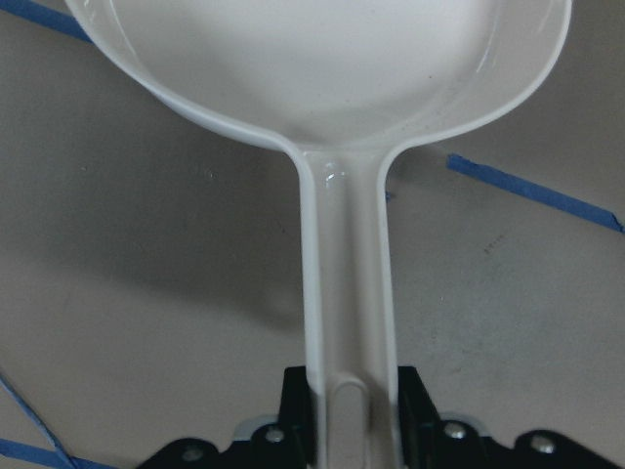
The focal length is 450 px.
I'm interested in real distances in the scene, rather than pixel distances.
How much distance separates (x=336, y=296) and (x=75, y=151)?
0.603 feet

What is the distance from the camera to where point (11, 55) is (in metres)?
0.24

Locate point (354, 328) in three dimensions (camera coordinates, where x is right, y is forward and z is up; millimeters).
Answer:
(13, 147, -30)

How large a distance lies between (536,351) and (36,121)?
1.063 ft

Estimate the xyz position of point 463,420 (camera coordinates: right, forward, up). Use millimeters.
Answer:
(39, 118, -48)

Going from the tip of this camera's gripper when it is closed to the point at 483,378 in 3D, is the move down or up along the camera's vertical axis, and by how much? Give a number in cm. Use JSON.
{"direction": "down", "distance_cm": 3.2}

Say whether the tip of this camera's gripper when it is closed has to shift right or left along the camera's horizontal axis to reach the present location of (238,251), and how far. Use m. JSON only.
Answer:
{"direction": "left", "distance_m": 0.057}

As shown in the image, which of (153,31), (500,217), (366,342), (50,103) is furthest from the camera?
(500,217)

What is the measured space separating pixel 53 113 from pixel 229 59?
110mm

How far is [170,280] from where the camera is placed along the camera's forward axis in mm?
260

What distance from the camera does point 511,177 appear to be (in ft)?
0.90

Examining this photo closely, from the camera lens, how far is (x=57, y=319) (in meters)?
0.26

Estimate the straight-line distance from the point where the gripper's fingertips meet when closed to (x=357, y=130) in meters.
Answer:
0.12

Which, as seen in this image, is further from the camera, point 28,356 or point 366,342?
point 28,356

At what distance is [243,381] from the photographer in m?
0.27

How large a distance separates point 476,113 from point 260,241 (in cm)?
13.5

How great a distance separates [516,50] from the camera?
0.21 m

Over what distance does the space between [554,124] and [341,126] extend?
0.476 ft

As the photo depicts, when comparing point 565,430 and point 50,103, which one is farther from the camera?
point 565,430

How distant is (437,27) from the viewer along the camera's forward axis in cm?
22.4

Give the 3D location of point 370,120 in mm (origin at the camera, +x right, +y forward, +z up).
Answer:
(27, 220, 56)

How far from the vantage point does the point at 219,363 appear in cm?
26.7

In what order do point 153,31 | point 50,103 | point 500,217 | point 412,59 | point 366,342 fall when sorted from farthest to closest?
point 500,217 > point 50,103 > point 412,59 > point 153,31 > point 366,342

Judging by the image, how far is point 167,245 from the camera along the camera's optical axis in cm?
25.9

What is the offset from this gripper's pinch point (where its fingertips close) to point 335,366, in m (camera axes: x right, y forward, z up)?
(-0.006, -0.018, 0.016)

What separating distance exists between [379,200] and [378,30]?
10.9cm

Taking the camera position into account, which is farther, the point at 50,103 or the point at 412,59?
the point at 50,103
